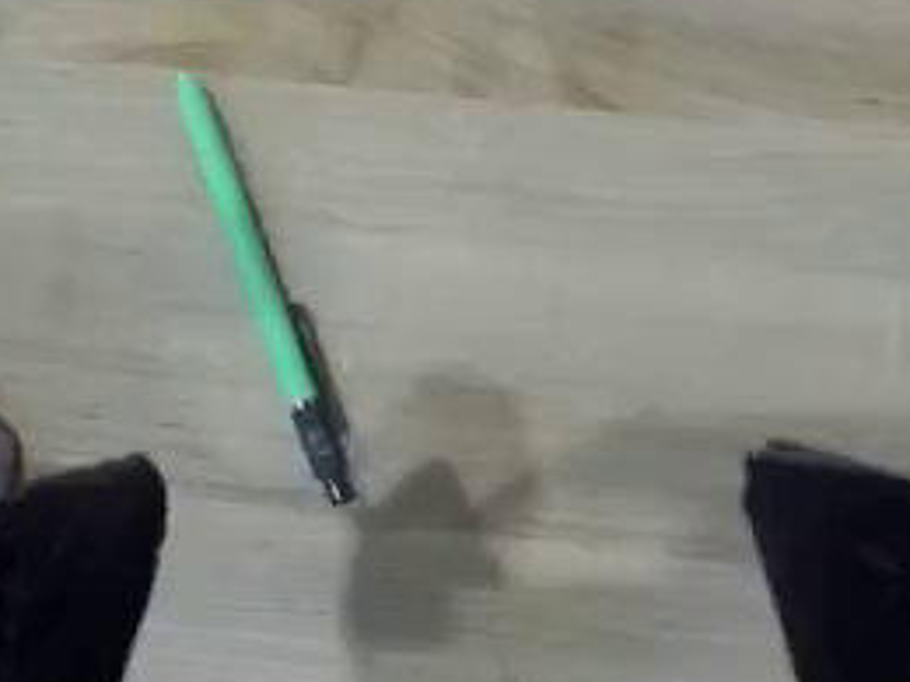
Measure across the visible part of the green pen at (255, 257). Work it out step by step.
Real span ≈ 14.7 cm
Opposite edges: (184, 73), (349, 501)
Span in the image = √((349 − 184)² + (501 − 73)²) = 459 px
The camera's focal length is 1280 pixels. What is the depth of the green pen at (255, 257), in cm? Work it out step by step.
Depth = focal length × real span ÷ span in the image = 1280 × 14.7 ÷ 459 = 41.0 cm
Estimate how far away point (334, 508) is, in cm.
39.9
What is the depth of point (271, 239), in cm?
40.8
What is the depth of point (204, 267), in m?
0.409
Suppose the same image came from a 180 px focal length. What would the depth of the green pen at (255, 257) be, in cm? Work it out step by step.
Depth = focal length × real span ÷ span in the image = 180 × 14.7 ÷ 459 = 5.8 cm
